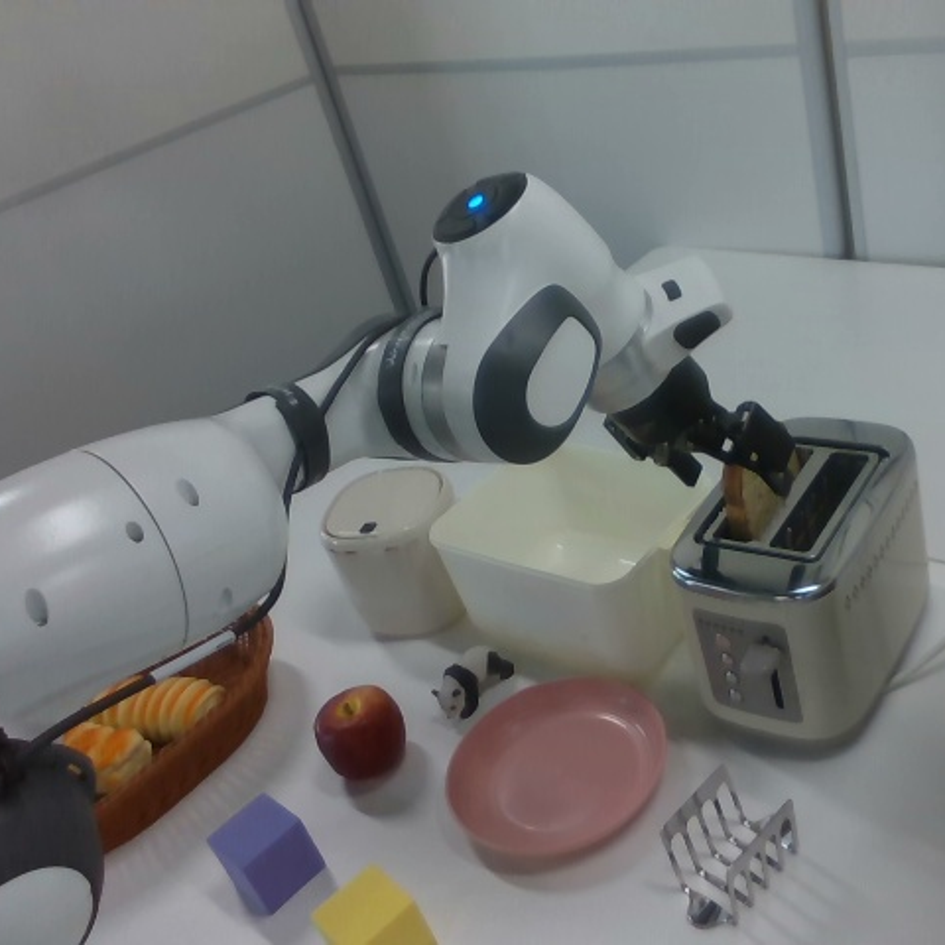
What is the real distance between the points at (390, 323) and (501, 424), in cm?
13.2
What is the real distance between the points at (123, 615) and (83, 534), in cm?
4.0
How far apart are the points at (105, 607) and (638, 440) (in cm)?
43.8
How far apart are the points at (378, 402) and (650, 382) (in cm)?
18.6
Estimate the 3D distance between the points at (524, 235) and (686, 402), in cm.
19.3
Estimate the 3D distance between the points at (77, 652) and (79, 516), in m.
0.06
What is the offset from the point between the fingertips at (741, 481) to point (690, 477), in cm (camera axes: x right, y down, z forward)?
-4.1, -0.3, 2.0
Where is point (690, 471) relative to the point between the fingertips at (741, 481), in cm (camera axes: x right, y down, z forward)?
-4.1, -0.8, 2.0
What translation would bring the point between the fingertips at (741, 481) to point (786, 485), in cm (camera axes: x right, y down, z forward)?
3.0, 0.3, -4.7
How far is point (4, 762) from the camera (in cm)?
49.1
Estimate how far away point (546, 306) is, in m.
0.73
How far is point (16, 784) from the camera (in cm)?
49.2
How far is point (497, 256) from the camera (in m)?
0.72
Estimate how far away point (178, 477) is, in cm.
55.6
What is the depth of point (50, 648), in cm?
51.5
